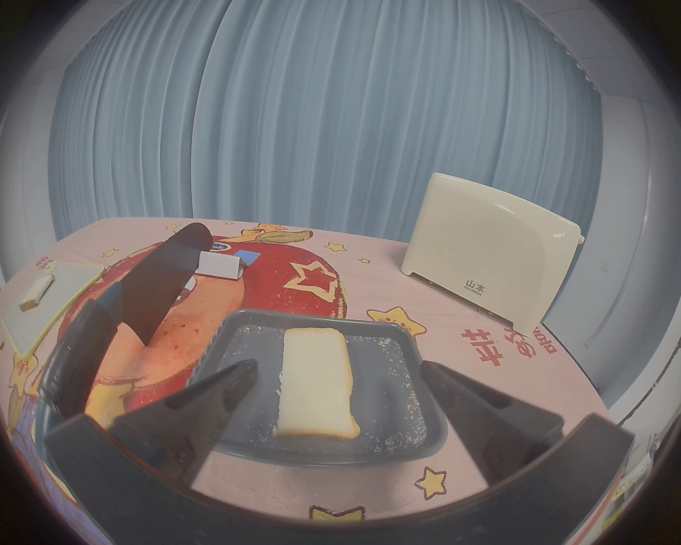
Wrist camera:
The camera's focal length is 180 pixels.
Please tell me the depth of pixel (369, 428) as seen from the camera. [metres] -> 0.087 m
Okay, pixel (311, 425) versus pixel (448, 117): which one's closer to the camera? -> Pixel (311, 425)
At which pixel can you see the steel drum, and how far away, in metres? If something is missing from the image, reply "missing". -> missing
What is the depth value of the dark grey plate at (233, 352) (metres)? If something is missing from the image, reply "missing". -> 0.116 m
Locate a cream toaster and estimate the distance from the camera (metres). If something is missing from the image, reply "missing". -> (490, 249), 0.188 m
